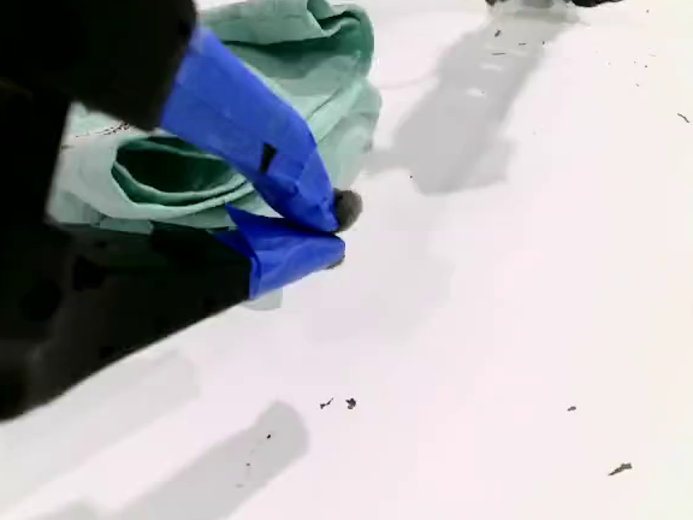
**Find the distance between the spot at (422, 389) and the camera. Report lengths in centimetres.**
~14.7 cm

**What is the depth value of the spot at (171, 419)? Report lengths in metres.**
~0.141 m

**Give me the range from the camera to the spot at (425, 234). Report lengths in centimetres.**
~19.7 cm

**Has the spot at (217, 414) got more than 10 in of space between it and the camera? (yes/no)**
no

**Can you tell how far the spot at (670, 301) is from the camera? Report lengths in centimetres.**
~17.2 cm

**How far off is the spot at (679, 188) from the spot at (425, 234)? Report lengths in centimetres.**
~12.1 cm

